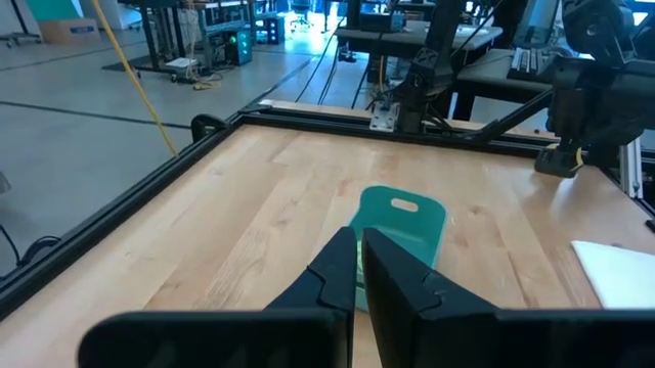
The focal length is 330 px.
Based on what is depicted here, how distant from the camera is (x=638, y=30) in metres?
0.52

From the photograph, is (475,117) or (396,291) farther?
(475,117)

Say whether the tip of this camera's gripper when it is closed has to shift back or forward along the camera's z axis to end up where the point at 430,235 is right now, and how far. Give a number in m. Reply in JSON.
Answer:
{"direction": "forward", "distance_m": 0.288}

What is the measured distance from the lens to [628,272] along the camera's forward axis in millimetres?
378

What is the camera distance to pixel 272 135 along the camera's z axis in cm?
68.6

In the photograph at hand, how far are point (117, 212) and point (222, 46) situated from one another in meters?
4.85

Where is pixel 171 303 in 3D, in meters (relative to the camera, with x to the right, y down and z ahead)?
(-0.157, 0.114, 0.325)

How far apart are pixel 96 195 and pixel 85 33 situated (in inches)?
191.03

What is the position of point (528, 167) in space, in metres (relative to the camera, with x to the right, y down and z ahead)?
(0.369, -0.038, 0.611)

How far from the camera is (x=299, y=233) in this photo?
42.5 cm

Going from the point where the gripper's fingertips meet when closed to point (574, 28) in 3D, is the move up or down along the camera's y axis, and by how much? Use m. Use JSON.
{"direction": "up", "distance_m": 0.229}

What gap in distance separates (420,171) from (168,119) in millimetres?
2887

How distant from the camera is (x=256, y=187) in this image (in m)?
0.51

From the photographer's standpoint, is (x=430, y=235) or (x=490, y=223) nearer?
(x=430, y=235)

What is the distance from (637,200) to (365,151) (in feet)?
1.47

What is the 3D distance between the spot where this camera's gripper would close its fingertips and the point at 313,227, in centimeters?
33.0

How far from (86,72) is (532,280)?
5.26 m

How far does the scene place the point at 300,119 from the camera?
28.85 inches

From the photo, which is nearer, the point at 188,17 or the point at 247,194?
the point at 247,194

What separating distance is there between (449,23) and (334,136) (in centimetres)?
29.3

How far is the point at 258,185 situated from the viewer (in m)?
0.52

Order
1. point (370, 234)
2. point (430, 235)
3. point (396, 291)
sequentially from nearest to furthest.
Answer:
point (396, 291), point (370, 234), point (430, 235)

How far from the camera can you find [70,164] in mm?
2170

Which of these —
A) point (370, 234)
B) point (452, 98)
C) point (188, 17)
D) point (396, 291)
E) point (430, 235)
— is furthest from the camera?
point (188, 17)

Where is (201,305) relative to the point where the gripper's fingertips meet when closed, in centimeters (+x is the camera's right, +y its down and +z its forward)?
(-13.7, 9.7, 21.5)

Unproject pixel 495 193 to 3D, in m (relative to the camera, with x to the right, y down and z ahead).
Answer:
(0.264, 0.010, 0.526)

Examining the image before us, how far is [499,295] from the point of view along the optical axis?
35.0 cm
